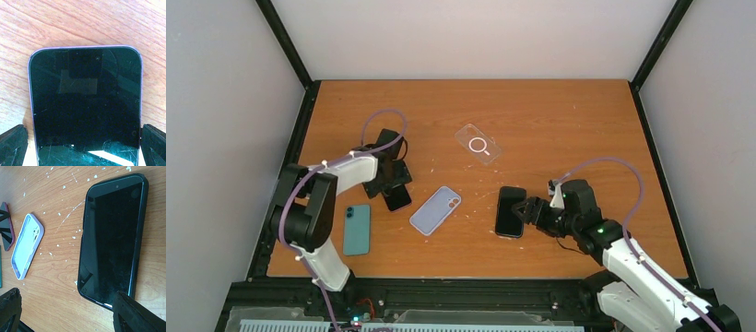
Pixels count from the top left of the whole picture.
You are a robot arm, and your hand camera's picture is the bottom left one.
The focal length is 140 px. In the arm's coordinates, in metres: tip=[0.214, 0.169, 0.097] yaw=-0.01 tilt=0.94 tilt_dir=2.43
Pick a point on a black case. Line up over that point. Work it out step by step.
Black case: pixel (143, 211)
Going straight down, the gripper lands at: (118, 280)
Error right in the image ≈ 0.027 m
Error up in the image ≈ 0.070 m
Image right, in the arm's axes = (cos(yaw), sin(yaw)) = (cos(-0.01), sin(-0.01)) = (1.000, -0.010)
Image up, in the arm's axes = (-sin(yaw), cos(yaw)) = (0.010, 1.000)
Move = error right × image right + error up × image up = 0.027 × (1.000, -0.010) + 0.070 × (0.010, 1.000) = (0.028, 0.070) m
Target = tip + move = (0.214, 0.169) + (0.028, 0.070) = (0.242, 0.239) m
Length of the move = √(0.028² + 0.070²) = 0.075 m
Lined up before moving (within 0.02 m)? 0.075 ≥ 0.02, so no
